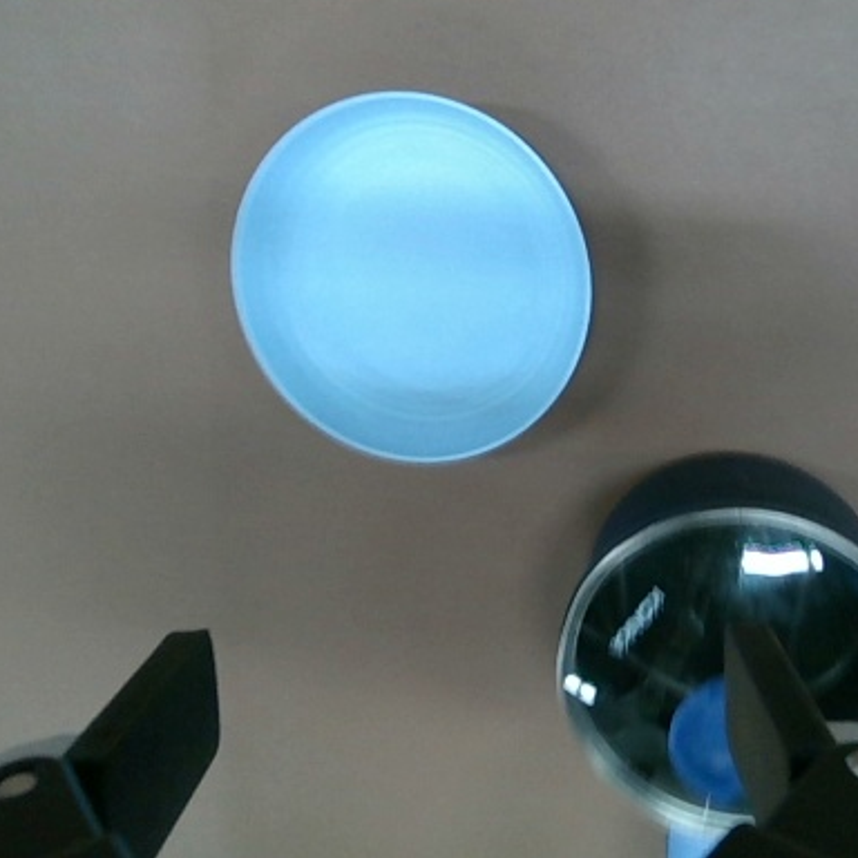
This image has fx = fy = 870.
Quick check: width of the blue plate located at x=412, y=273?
19.8 centimeters
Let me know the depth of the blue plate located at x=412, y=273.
47.9 centimeters
